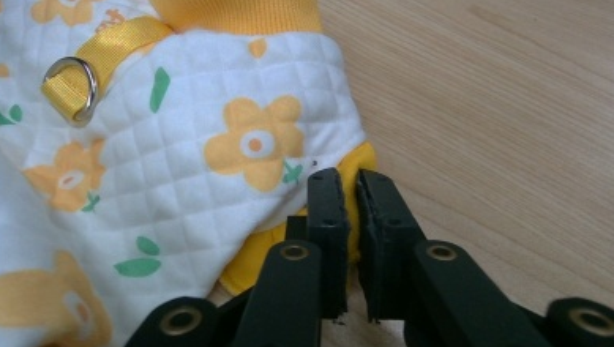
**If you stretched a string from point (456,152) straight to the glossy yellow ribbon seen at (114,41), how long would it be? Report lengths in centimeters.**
12.8 cm

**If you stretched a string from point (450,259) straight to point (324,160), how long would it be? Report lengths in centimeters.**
4.0 cm

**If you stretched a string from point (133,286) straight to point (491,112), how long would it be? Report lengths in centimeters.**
13.4 cm

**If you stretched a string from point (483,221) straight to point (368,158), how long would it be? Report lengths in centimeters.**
4.8 cm

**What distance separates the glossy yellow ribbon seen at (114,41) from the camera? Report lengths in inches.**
4.8 in

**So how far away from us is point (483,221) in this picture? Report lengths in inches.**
4.4 in

